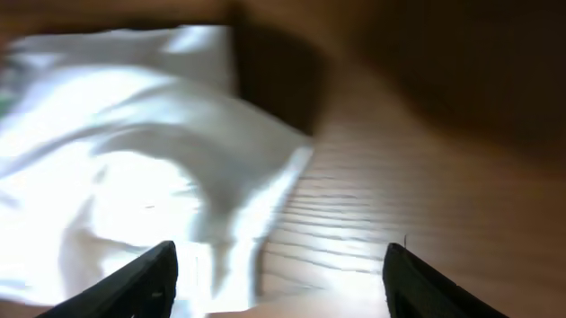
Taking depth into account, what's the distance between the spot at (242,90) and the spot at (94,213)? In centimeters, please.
12.5 cm
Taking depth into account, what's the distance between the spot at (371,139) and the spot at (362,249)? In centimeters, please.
6.3 cm
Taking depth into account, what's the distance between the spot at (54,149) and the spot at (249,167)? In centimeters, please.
12.3 cm
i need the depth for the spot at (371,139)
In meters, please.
0.151 m
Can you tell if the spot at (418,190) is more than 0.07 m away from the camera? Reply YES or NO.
YES
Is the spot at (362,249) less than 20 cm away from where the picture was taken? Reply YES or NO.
YES
